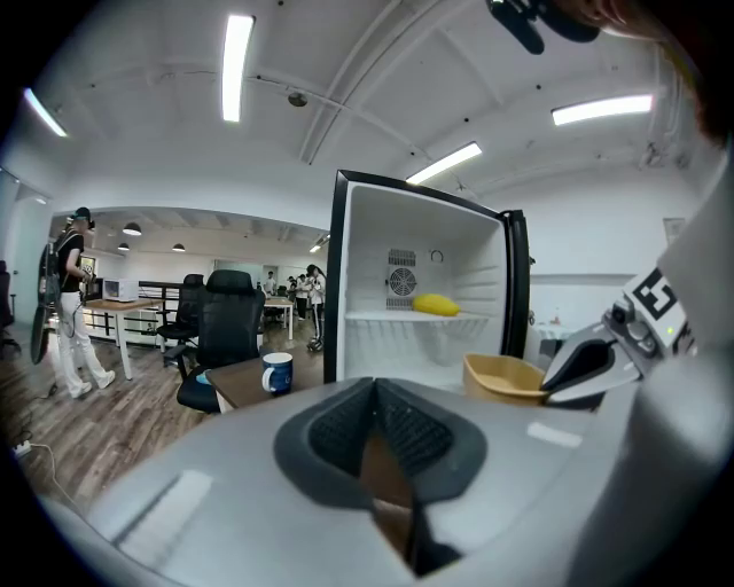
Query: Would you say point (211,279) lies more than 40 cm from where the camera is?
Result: Yes.
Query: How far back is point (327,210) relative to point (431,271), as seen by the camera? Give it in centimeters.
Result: 250.5 cm.
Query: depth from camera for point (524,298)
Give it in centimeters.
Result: 32.4 cm.
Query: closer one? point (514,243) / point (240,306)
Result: Point (514,243).
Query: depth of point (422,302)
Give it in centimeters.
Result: 45.9 cm.
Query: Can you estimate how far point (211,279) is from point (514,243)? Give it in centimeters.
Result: 162.4 cm.
